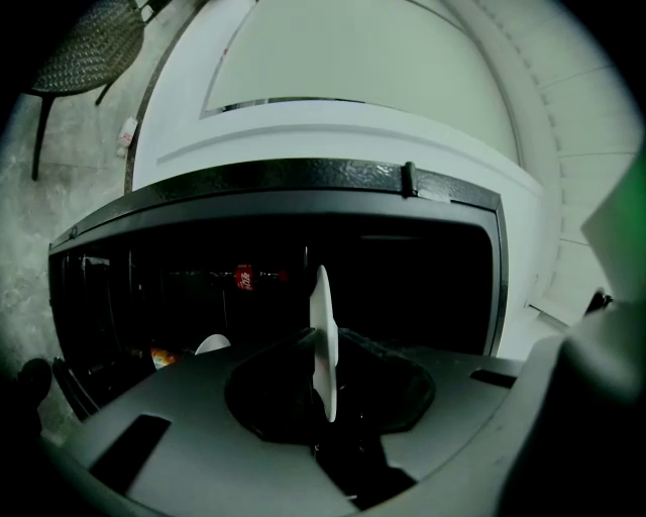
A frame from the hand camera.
**Distance from camera to point (210, 141) minus distance to the red-labelled can at (244, 277): what is it?**
90 millimetres

**Has point (286, 193) got more than 50 millimetres of space between it and the camera?**
yes

**Say how far point (292, 129) is from the red-labelled can at (244, 277).**
417 millimetres

**Depth of point (343, 143) from the viewer?**
380 millimetres

